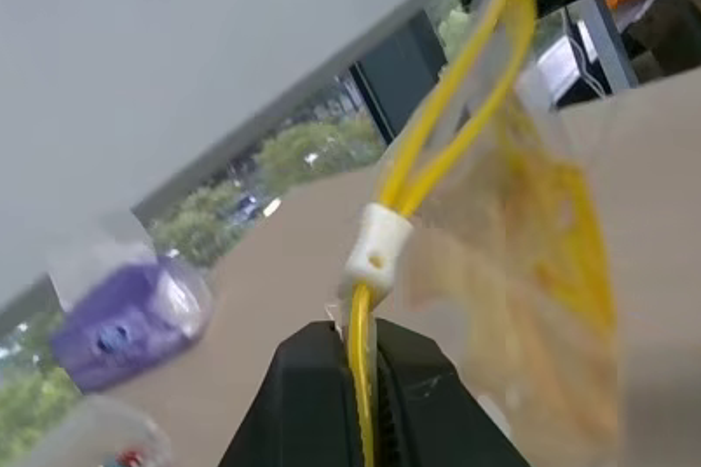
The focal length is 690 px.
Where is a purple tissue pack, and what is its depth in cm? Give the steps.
Location: (149, 311)
Edge pixels: (57, 356), (205, 282)
Span in pixels = sqrt((205 - 57)^2 + (356 - 282)^2) = 165 px
True span ≈ 13.9 cm
Distance from the camera = focal length * true span / span in pixels = 690 * 13.9 / 165 = 58.1 cm
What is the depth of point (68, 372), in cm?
57.9
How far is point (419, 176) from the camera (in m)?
0.100
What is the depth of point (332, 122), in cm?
113.7
